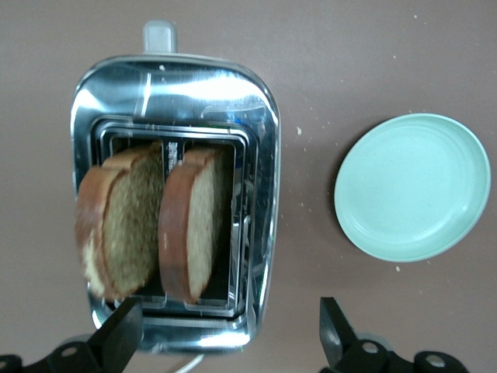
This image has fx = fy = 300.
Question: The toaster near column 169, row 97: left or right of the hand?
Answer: left

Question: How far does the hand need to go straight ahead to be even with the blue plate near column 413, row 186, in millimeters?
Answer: 241 mm

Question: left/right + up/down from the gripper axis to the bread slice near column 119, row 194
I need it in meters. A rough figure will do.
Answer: left: 0.08 m / up: 0.06 m

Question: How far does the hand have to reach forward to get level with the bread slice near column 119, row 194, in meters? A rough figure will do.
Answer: 0.04 m

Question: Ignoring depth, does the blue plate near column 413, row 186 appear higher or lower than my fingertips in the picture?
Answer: higher

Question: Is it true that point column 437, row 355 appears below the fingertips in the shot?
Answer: yes

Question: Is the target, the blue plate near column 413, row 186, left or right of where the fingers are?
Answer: right

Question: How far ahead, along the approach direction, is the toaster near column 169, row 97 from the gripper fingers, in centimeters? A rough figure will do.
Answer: 5 cm

